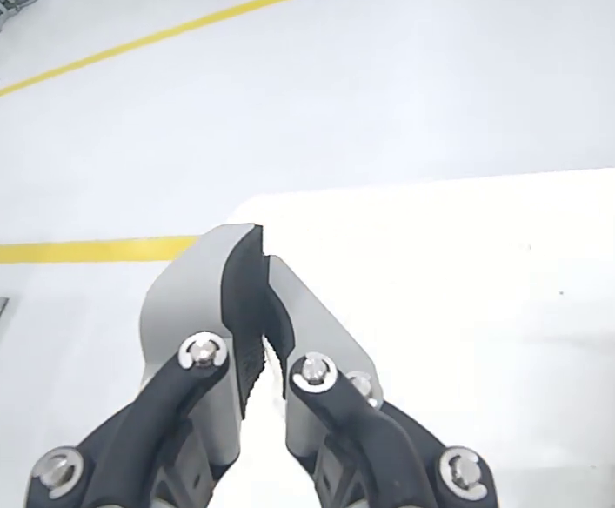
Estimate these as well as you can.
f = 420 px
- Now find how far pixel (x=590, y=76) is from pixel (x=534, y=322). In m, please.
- 1.190 m
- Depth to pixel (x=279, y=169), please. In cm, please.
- 145.0 cm
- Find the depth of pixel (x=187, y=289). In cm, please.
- 10.2 cm
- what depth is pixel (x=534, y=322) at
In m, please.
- 0.396 m
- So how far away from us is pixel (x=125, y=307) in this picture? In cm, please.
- 136.0 cm
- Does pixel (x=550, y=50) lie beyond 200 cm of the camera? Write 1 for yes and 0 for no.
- 0
